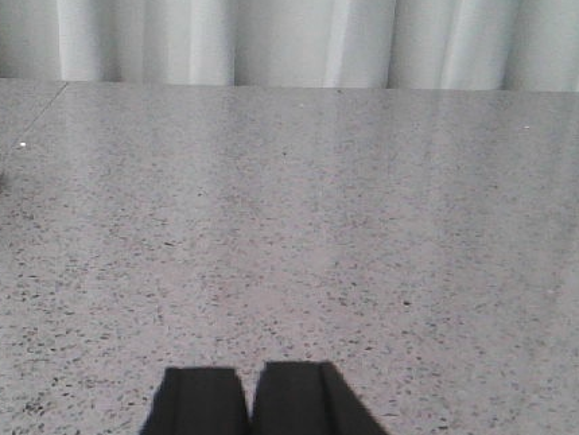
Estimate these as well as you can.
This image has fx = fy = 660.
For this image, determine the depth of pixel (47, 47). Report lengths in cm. 67.2
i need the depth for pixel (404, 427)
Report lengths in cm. 23.8
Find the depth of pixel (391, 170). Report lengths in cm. 47.7
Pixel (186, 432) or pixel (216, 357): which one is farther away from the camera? pixel (216, 357)
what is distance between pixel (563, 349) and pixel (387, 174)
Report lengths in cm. 20.5
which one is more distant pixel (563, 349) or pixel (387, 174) pixel (387, 174)
